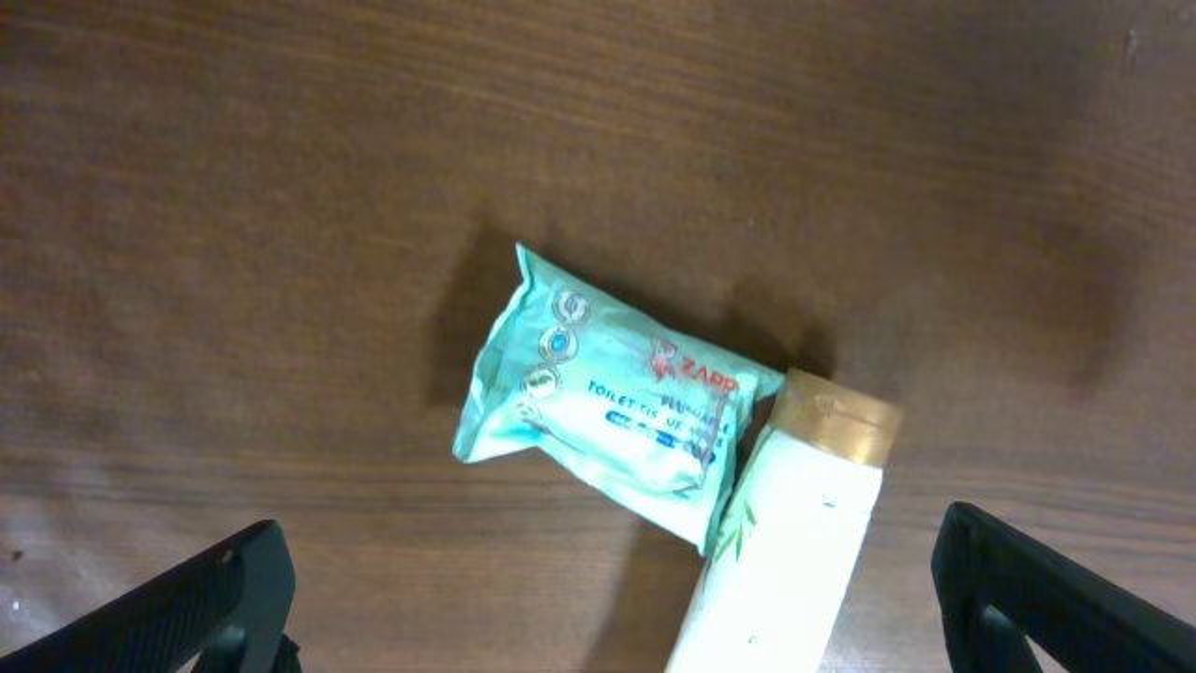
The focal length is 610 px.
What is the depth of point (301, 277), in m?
0.23
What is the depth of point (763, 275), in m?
0.26
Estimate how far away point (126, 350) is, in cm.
21.8
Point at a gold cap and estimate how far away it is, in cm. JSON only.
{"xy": [828, 414], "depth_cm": 23.3}
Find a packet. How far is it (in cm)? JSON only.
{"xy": [604, 389], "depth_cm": 22.1}
